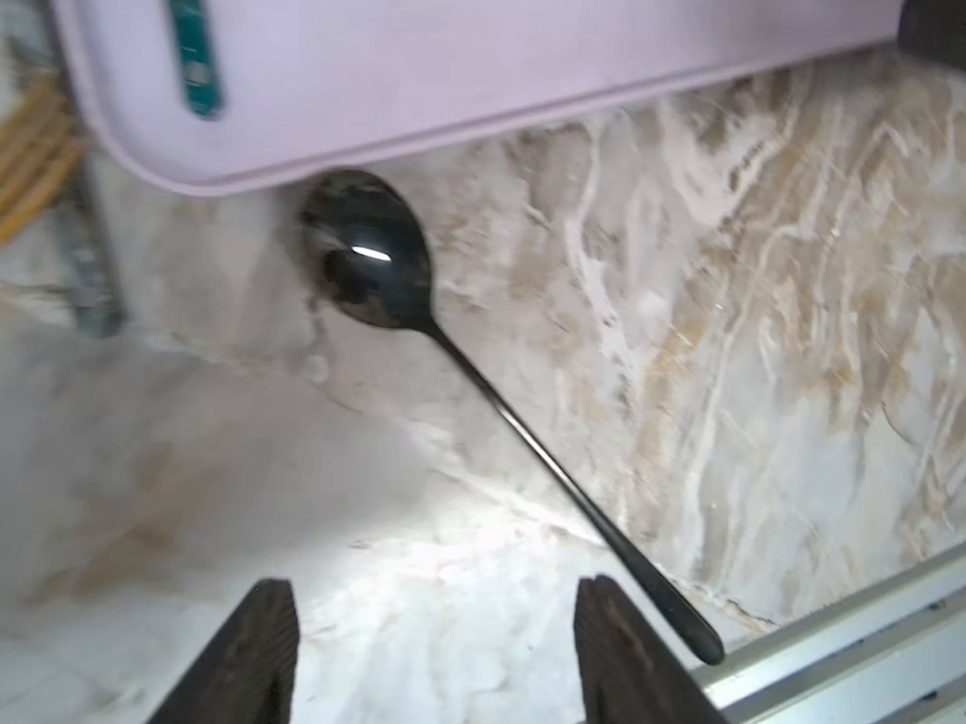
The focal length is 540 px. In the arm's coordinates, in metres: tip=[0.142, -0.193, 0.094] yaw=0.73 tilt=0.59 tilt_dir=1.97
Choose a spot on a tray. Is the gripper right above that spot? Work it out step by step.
Tray: pixel (513, 13)
Spot straight below the gripper: (387, 485)
Offset right in the image ≈ 0.044 m
Offset up in the image ≈ 0.158 m
Image right, in the arm's axes = (cos(yaw), sin(yaw)) = (cos(0.73), sin(0.73)) = (0.745, 0.667)
Image up, in the arm's axes = (-sin(yaw), cos(yaw)) = (-0.667, 0.745)
Move = offset right × image right + offset up × image up = 0.044 × (0.745, 0.667) + 0.158 × (-0.667, 0.745) = (-0.073, 0.147) m
New position = tip + move = (0.142, -0.193) + (-0.073, 0.147) = (0.069, -0.046) m
Distance to move = √((-0.073)² + 0.147²) = 0.164 m
Lined up (within 0.02 m)? 0.164 ≥ 0.02, so no
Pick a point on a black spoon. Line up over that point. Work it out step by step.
Black spoon: pixel (369, 256)
Spot straight below the gripper: (387, 485)
Offset right in the image ≈ -0.008 m
Offset up in the image ≈ 0.070 m
Image right, in the arm's axes = (cos(yaw), sin(yaw)) = (cos(0.73), sin(0.73)) = (0.745, 0.667)
Image up, in the arm's axes = (-sin(yaw), cos(yaw)) = (-0.667, 0.745)
Move = offset right × image right + offset up × image up = -0.008 × (0.745, 0.667) + 0.070 × (-0.667, 0.745) = (-0.053, 0.047) m
New position = tip + move = (0.142, -0.193) + (-0.053, 0.047) = (0.089, -0.146) m
Distance to move = √((-0.053)² + 0.047²) = 0.071 m
Already lined up (within 0.02 m)? 0.071 ≥ 0.02, so no
